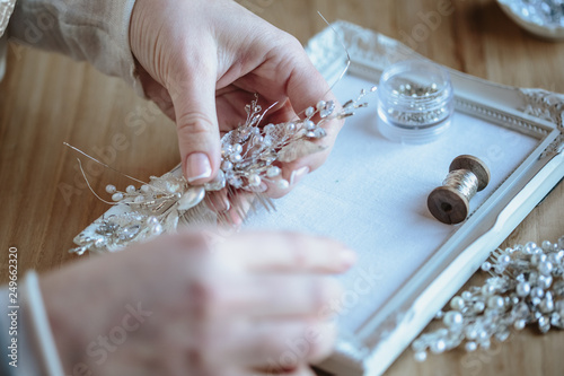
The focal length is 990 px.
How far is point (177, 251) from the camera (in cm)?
36.1
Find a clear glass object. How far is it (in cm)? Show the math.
Position in the image: (414, 102)
Opposite edges: (405, 142), (424, 60)
Size in pixels = √((424 − 405)² + (142 − 60)²) = 84 px
True size ≈ 4.3 cm
Distance from the camera = focal length × true size / size in pixels = 990 × 4.3 / 84 = 50.7 cm
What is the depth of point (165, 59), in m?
0.471
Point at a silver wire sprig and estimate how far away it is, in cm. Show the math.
Position in the image: (228, 188)
Opposite edges: (72, 251), (375, 88)
Size in pixels = √((375 − 72)² + (251 − 88)²) = 344 px
True size ≈ 16.0 cm
Distance from the camera = focal length × true size / size in pixels = 990 × 16.0 / 344 = 46.0 cm
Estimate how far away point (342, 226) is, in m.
0.458
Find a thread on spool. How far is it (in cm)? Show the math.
Position in the image: (458, 190)
Opposite edges: (438, 219), (478, 159)
Size in pixels = √((478 − 438)² + (219 − 159)²) = 72 px
True size ≈ 3.3 cm
Distance from the camera = focal length × true size / size in pixels = 990 × 3.3 / 72 = 45.4 cm
